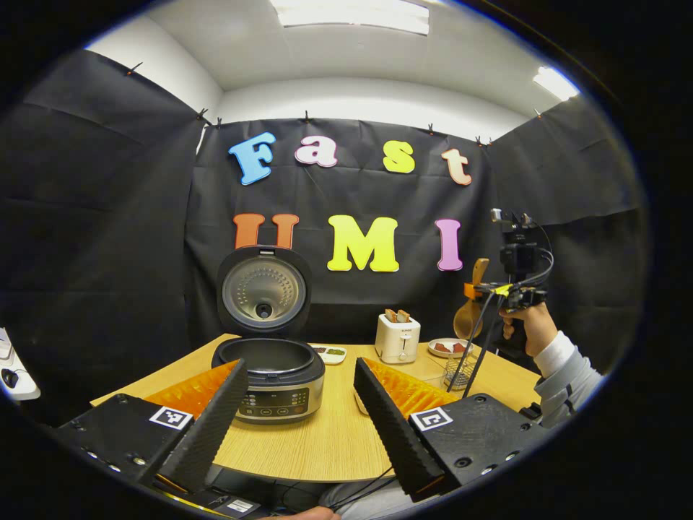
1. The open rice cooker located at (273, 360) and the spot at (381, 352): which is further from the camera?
The farther one is the spot at (381, 352).
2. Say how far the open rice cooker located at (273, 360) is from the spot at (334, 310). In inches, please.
Roughly 21.3 in.
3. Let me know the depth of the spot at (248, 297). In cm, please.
47.2 cm from the camera.
